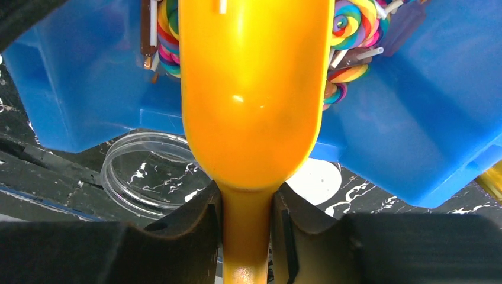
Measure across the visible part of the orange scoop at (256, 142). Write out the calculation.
True size ≈ 5.3 cm
Edges: (188, 142), (315, 142)
Apparent size = 315 - 188 = 127 px
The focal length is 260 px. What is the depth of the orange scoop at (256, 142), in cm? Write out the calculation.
Distance = focal length × true size / apparent size = 260 × 5.3 / 127 = 10.9 cm
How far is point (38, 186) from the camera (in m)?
0.280
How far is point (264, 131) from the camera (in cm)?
10.6
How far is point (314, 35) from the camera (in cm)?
9.5
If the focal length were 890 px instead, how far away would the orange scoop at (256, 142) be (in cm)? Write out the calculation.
Distance = focal length × true size / apparent size = 890 × 5.3 / 127 = 37.1 cm
